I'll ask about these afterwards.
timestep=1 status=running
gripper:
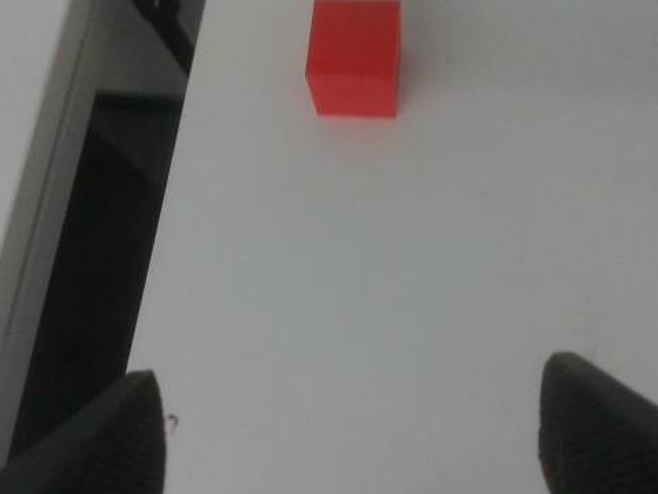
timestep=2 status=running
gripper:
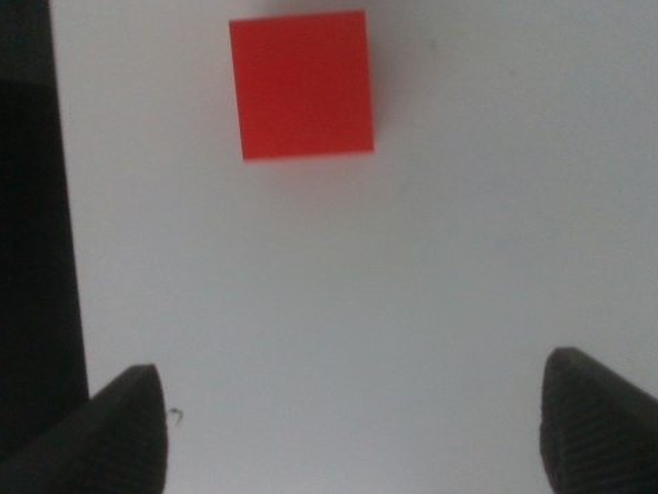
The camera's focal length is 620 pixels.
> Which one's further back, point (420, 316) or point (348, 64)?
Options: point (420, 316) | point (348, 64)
point (420, 316)
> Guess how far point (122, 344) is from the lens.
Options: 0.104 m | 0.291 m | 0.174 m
0.291 m
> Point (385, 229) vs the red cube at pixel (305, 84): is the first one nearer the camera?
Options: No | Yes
No
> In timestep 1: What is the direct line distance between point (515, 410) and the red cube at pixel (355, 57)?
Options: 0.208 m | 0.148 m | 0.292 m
0.208 m
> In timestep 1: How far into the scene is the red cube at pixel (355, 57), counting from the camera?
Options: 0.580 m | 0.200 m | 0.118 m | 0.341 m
0.341 m
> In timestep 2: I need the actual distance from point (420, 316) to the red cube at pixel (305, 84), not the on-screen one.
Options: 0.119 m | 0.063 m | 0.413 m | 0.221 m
0.119 m
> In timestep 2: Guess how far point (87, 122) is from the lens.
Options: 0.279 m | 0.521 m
0.279 m
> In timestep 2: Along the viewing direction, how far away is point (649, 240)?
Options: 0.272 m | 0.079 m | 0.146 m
0.272 m
